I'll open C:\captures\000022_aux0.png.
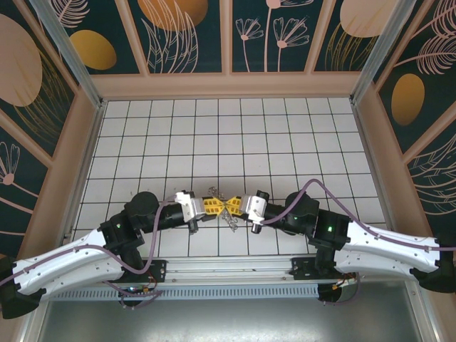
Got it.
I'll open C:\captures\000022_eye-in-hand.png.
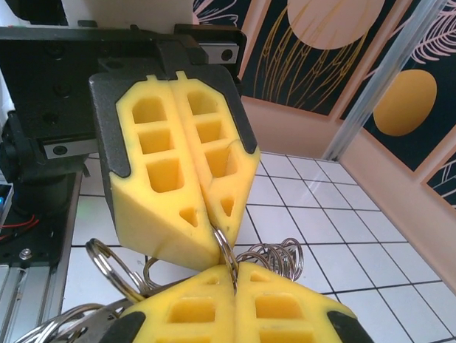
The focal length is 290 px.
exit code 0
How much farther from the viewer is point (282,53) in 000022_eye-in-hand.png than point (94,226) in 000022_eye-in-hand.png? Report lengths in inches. around 11.1 inches
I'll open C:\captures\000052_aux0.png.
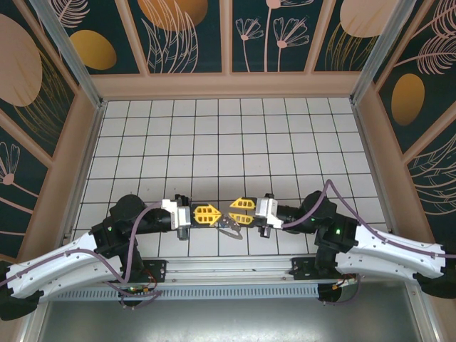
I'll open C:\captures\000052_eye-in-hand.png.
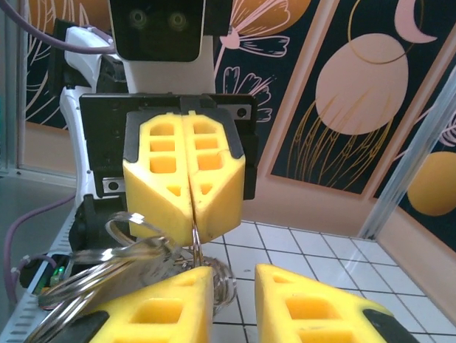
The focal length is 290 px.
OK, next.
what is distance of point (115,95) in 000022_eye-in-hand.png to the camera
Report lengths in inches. around 3.7 inches
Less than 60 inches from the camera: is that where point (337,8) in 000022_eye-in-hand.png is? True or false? true
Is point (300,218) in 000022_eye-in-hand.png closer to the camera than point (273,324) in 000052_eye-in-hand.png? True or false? false
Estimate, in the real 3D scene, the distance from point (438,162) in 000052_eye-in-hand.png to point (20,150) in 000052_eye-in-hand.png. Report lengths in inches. around 41.2 inches
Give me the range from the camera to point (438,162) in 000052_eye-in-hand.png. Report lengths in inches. around 30.8 inches
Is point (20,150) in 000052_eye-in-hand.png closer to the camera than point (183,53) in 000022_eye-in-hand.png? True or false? false
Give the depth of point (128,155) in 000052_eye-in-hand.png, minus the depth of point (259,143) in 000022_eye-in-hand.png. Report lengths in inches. -28.9 inches
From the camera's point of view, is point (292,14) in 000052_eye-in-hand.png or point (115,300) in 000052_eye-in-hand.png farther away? point (292,14) in 000052_eye-in-hand.png
